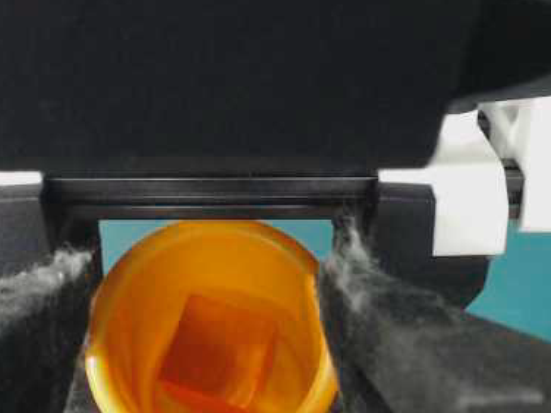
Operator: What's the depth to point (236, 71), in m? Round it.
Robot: 0.08 m.
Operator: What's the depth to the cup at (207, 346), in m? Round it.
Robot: 0.17 m.
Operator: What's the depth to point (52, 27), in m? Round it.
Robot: 0.08 m.
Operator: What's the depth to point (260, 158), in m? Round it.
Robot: 0.09 m.
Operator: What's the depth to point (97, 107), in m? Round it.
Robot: 0.09 m.
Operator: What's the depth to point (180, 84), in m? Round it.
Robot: 0.09 m.
